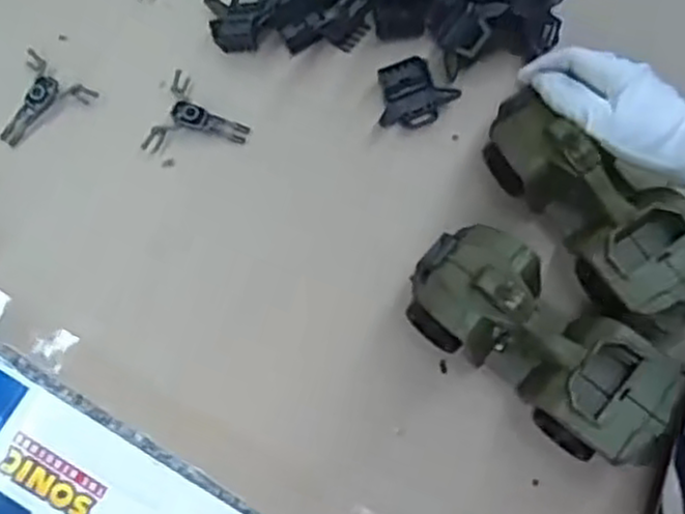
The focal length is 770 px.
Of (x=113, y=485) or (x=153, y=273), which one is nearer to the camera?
(x=113, y=485)

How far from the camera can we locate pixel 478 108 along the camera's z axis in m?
0.621

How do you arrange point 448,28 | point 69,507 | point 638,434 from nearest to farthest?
point 638,434
point 69,507
point 448,28

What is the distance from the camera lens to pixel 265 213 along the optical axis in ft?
2.033

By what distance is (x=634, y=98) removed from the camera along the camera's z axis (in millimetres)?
521

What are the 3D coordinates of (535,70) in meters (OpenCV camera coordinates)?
(0.136, -0.131, 0.547)

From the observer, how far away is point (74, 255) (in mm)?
629

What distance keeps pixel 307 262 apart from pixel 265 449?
151mm

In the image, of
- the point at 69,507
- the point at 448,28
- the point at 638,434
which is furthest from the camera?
the point at 448,28

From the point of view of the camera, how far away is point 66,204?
2.065 ft

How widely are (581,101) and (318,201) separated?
20.8 cm

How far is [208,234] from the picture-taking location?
24.77 inches

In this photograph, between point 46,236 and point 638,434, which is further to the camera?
point 46,236

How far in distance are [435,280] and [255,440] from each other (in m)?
0.174

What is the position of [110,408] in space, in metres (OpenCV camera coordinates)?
(-0.169, 0.111, 0.562)

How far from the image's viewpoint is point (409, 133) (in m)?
0.614

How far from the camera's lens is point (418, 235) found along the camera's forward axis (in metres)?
0.593

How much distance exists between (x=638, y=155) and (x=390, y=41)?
0.230 m

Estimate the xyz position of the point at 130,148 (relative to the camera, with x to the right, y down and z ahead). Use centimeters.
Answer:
(-17.2, -8.8, 62.6)

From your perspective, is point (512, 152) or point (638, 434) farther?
point (512, 152)

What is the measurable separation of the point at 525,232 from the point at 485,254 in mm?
83

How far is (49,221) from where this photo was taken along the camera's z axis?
62.7 centimetres

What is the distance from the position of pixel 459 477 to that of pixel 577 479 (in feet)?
0.262
